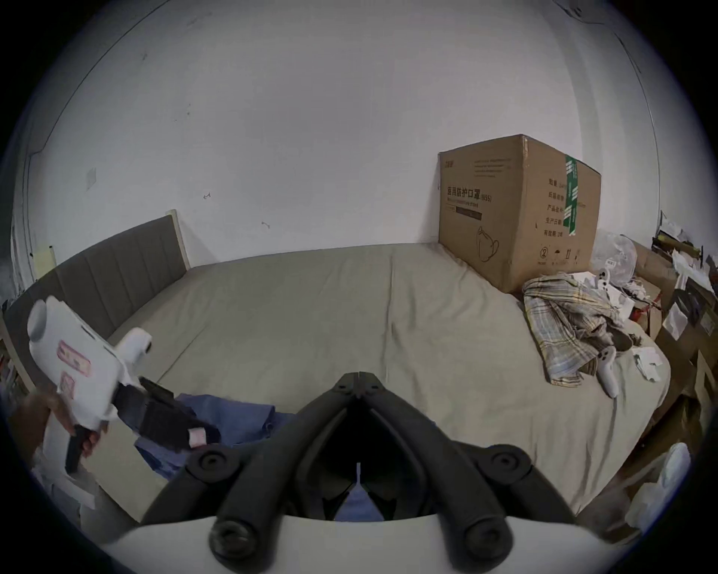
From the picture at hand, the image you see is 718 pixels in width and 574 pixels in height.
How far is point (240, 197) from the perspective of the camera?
3.072ft

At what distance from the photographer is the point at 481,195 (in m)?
0.653

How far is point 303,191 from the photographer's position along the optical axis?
3.145 ft

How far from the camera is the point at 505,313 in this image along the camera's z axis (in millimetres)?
485

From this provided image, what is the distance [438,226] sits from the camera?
42.56 inches

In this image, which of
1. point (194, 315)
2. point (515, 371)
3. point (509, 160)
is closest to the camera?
point (515, 371)

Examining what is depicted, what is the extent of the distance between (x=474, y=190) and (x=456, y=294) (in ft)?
1.443

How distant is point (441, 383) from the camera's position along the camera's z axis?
325 millimetres

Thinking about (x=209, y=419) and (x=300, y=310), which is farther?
(x=300, y=310)

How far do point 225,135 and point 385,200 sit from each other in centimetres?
92.2

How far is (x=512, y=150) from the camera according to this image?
1.414 ft

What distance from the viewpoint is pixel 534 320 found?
41.6 centimetres

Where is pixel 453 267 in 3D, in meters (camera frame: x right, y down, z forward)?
(0.368, -0.077, 0.772)

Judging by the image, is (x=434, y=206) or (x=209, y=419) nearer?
(x=209, y=419)

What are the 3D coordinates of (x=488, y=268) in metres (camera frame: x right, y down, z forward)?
(0.465, -0.068, 0.674)

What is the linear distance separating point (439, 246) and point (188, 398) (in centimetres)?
112.0

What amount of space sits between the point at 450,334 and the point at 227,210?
3.827 ft

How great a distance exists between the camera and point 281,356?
0.405m

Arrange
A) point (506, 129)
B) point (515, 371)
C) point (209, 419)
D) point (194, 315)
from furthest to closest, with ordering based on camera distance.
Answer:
point (506, 129) > point (194, 315) > point (515, 371) > point (209, 419)

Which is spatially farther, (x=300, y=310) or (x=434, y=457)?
(x=300, y=310)

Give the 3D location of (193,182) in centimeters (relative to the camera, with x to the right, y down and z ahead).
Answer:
(-92.5, -58.6, 85.3)

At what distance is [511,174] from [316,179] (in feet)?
2.716

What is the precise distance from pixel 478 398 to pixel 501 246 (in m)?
0.513
